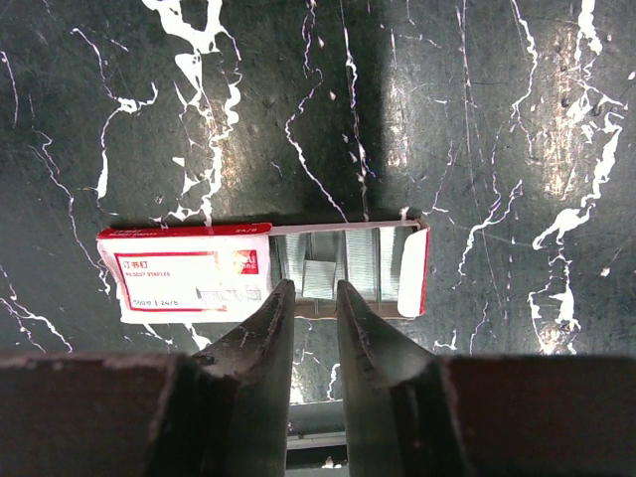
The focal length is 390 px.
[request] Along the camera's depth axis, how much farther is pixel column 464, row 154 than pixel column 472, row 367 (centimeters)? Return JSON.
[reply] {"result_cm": 10.6}
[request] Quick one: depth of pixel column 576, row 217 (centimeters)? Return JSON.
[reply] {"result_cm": 14.8}
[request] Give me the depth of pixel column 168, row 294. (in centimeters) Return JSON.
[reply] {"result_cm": 15.7}
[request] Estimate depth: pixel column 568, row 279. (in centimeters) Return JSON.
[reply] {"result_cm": 15.9}
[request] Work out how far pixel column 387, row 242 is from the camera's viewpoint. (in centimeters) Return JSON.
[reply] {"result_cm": 15.0}
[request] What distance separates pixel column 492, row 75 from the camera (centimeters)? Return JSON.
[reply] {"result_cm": 13.0}
